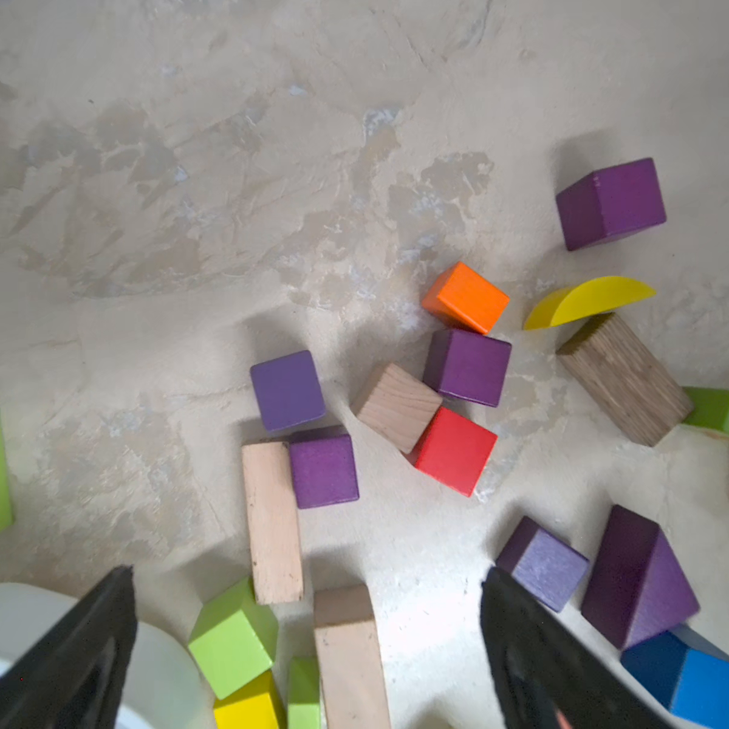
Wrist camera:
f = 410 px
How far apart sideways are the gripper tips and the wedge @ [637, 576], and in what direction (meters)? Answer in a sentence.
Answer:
The left/right gap between the gripper fingers and the wedge @ [637, 576] measures 0.151 m right.
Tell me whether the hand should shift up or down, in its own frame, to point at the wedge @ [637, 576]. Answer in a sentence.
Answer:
To aim directly at the wedge @ [637, 576], the end effector must shift, in its own frame, down.
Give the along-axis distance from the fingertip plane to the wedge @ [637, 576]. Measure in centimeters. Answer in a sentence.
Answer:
Along where the gripper points, the separation between its tips and the wedge @ [637, 576] is 6.1 cm.
